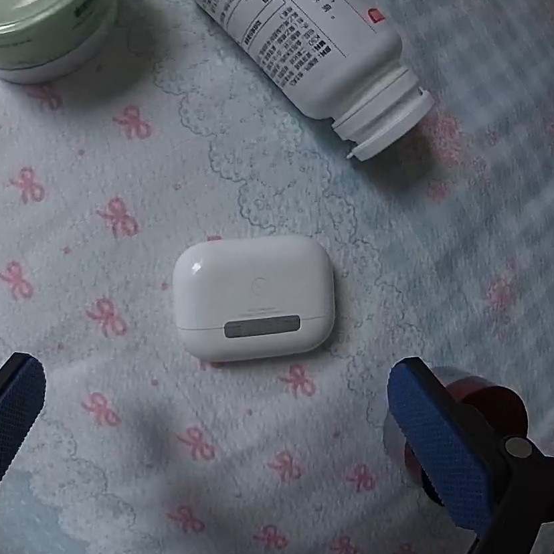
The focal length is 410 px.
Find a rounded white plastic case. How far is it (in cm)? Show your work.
Location: (253, 296)
Endpoints: (174, 303), (333, 293)
Apparent size = sqrt((333 - 174)**2 + (303 - 293)**2) = 159 px
Real size ~ 5.6 cm
Distance = focal length * real size / apparent size = 410 * 5.6 / 159 = 14.4 cm
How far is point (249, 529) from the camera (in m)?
0.147
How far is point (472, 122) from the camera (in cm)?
16.3
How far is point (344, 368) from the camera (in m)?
0.155
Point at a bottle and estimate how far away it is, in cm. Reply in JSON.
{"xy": [331, 51], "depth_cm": 11.9}
